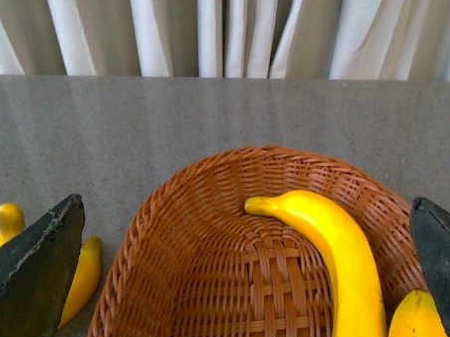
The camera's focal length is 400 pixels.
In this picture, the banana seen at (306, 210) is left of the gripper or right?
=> right
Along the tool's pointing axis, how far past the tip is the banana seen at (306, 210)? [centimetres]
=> approx. 18.3 cm
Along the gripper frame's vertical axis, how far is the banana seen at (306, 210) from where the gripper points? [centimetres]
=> down: 17.3 cm
